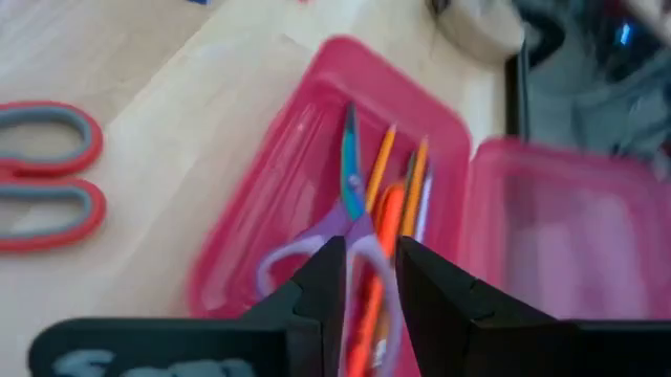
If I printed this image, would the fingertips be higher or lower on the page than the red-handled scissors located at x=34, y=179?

lower

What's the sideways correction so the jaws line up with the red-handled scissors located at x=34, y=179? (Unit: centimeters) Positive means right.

-14.3

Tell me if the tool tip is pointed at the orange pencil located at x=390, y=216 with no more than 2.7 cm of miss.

no

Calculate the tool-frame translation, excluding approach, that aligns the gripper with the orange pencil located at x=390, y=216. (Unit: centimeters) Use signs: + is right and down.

2.5, 4.0

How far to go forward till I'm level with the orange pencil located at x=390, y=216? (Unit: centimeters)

11.1

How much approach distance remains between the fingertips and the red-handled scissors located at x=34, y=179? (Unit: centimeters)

4.4

